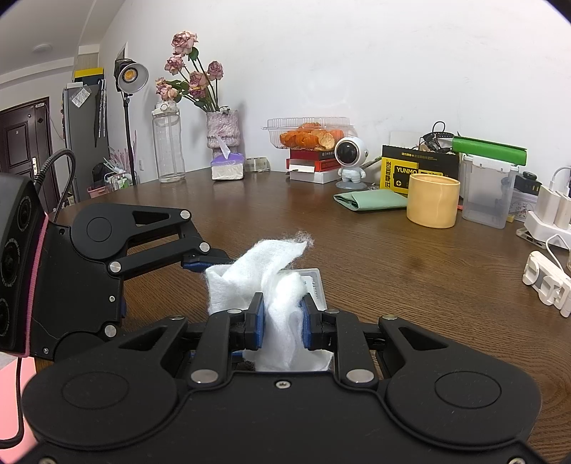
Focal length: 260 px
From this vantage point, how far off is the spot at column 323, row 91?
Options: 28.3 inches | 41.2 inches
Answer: 28.3 inches
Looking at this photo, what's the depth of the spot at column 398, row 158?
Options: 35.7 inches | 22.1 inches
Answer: 22.1 inches
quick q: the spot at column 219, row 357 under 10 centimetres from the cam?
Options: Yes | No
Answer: Yes
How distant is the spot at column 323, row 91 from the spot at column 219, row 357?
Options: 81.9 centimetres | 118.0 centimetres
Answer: 81.9 centimetres
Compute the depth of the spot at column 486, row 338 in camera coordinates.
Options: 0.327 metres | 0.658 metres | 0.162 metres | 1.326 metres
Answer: 0.162 metres
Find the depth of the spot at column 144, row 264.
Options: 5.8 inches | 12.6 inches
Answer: 5.8 inches
